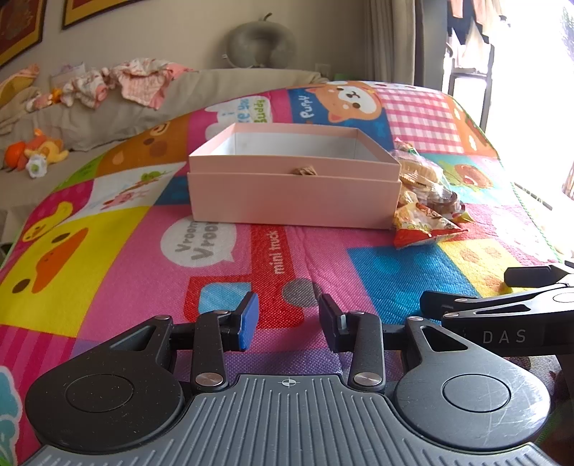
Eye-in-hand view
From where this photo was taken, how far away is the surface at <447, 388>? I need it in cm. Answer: Its depth is about 5 cm.
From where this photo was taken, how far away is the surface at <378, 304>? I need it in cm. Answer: Its depth is about 17 cm.
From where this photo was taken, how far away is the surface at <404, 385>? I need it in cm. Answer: Its depth is about 5 cm.
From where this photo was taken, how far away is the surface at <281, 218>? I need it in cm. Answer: Its depth is about 25 cm.
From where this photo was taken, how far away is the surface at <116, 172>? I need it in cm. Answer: Its depth is about 42 cm.
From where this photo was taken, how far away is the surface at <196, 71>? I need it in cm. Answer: Its depth is about 96 cm.
